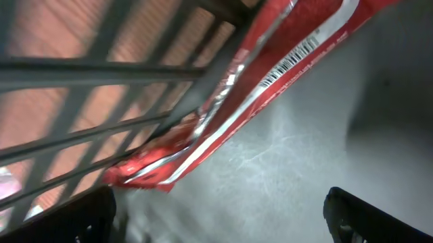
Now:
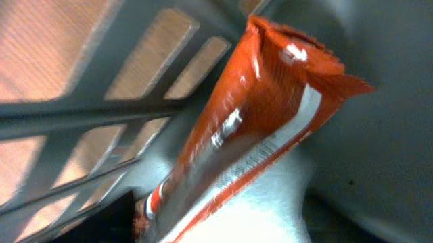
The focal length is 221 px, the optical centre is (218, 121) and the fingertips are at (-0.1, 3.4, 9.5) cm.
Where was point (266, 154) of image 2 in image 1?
[309, 49]
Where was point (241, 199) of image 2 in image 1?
[279, 102]
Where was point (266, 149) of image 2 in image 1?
[308, 45]
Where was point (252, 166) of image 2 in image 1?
[295, 62]
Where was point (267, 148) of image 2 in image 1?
[310, 44]
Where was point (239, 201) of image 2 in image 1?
[280, 104]
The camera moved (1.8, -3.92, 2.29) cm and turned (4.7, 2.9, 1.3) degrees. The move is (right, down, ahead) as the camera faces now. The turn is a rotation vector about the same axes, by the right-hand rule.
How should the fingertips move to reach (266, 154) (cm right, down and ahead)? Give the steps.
Same point in image 1: (309, 49)
Lens distortion: small
Without the rotation = (309, 49) rotated by (-4.7, -2.9, -1.3) degrees = (293, 68)
Disparity in y = 68 - 154 = -86 px
Pixels from centre = 68 - 121 = -53 px
Depth = (focal length * move down - pixels from centre * move ahead) / disparity = (221 * (-3.92) - (-53) * 2.29) / (-86) = (-866.32 - (-121.37)) / (-86) = -744.95 / (-86) = 8.7 cm
Right of the camera = (x - centre x) * depth / focal length = (266 - 218) * 8.7 / 221 = 1.9 cm
Down from the camera = (y - centre y) * depth / focal length = (154 - 121) * 8.7 / 221 = 1.3 cm
From the fingertips = (right, down, depth) - fingertips = (1.9, 1.3, 8.7) - (-0.1, 3.4, 9.5) = (2.0, -2.1, -0.8) cm
Between the fingers? no
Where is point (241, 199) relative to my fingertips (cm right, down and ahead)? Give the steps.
Same point in image 1: (279, 102)
Lens distortion: small
Without the rotation = (279, 102) rotated by (-4.7, -2.9, -1.3) degrees = (267, 119)
Disparity in y = 119 - 199 = -80 px
Pixels from centre = 119 - 121 = -2 px
Depth = (focal length * move down - pixels from centre * move ahead) / disparity = (221 * (-3.92) - (-2) * 2.29) / (-80) = (-866.32 - (-4.58)) / (-80) = -861.74 / (-80) = 10.8 cm
Right of the camera = (x - centre x) * depth / focal length = (241 - 218) * 10.8 / 221 = 1.1 cm
Down from the camera = (y - centre y) * depth / focal length = (199 - 121) * 10.8 / 221 = 3.8 cm
From the fingertips = (right, down, depth) - fingertips = (1.1, 3.8, 10.8) - (-0.1, 3.4, 9.5) = (1.2, 0.4, 1.3) cm
Between the fingers? maybe
